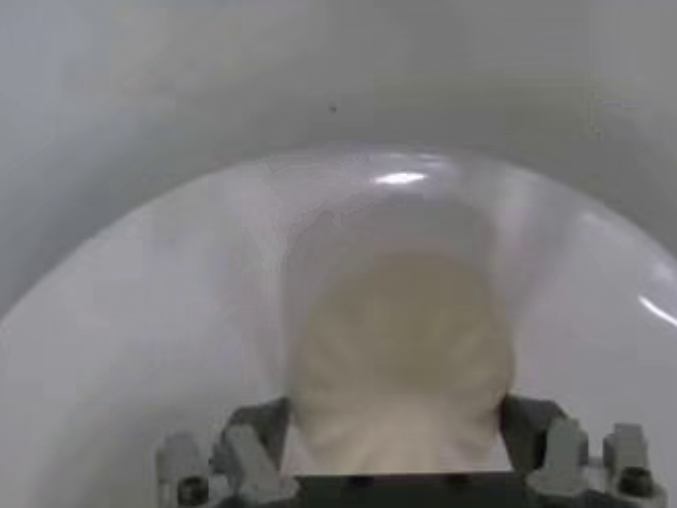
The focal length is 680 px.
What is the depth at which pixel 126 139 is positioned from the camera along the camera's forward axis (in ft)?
0.837

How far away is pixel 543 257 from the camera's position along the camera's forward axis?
0.783ft

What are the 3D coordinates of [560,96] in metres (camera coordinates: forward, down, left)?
(0.268, -0.063, -0.089)

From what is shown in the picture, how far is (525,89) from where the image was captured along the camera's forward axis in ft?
0.878

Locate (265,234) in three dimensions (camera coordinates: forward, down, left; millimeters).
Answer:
(233, -7, 24)

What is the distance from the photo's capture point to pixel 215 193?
8.93 inches

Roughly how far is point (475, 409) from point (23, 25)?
214 mm

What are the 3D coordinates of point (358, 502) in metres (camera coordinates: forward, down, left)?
(0.158, 0.058, -0.005)

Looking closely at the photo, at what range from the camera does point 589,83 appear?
270 mm

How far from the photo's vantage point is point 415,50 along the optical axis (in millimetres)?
266

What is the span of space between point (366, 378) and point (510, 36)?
14.7cm

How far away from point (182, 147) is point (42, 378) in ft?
0.308

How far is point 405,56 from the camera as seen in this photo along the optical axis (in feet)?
0.872

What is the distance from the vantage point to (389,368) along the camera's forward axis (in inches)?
9.21

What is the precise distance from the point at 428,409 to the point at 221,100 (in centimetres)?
13.6

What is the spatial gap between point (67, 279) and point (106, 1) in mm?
109

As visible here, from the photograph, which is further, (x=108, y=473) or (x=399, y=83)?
(x=399, y=83)

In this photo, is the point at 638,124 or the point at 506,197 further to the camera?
the point at 638,124

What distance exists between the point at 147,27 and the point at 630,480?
0.222m

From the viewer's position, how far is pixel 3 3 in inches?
10.11
